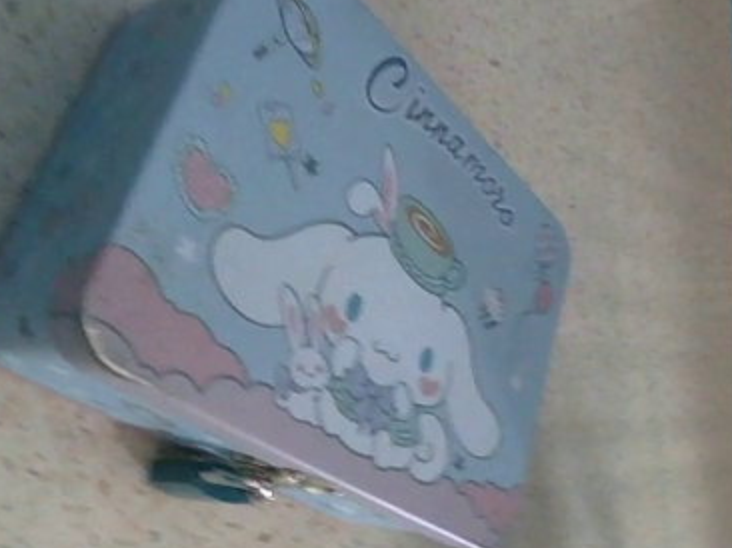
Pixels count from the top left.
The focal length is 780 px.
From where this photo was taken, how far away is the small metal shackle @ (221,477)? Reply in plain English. About 22.9 cm.
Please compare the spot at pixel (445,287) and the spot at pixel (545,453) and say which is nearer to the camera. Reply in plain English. That would be the spot at pixel (445,287).
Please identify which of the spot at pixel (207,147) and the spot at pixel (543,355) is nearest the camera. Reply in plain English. The spot at pixel (207,147) is closer.
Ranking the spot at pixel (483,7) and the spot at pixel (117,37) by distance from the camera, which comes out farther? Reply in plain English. The spot at pixel (483,7) lies farther out.
